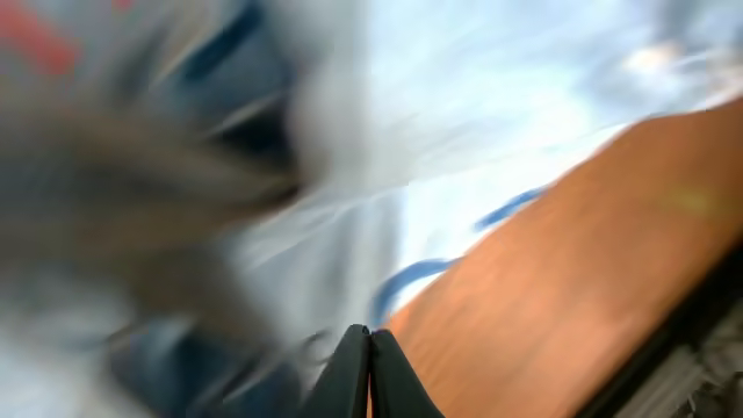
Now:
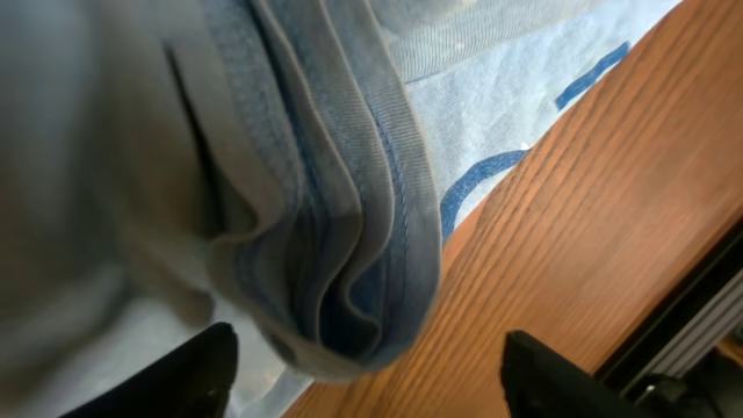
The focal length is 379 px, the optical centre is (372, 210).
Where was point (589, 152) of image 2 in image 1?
[520, 263]
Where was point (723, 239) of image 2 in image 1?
[638, 356]
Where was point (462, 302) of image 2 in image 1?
hidden
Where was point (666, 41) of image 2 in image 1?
[585, 183]
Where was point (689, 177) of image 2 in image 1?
[606, 295]
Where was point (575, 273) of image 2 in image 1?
[504, 371]
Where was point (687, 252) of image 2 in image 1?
[607, 364]
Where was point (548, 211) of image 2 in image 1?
[482, 310]
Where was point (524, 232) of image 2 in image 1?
[459, 326]
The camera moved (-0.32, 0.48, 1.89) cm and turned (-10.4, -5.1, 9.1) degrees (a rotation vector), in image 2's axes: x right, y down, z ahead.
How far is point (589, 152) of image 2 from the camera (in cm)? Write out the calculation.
In image 1: (520, 263)
Lens distortion: small
Corrected for the turn = (520, 263) rotated by (10.4, 5.1, -9.1) degrees = (561, 167)
Shift in x = 561 - 589 = -28 px
Pixels from centre = 561 - 372 = 189 px
Depth = (focal length * move right - pixels from centre * move ahead) / shift = (379 * (-0.32) - 189 * 1.89) / (-28) = (-121.28 - 357.21) / (-28) = -478.49 / (-28) = 17.1 cm
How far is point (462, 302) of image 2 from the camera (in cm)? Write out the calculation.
In image 1: hidden, so can't triangulate
Estimated depth: about 18.5 cm
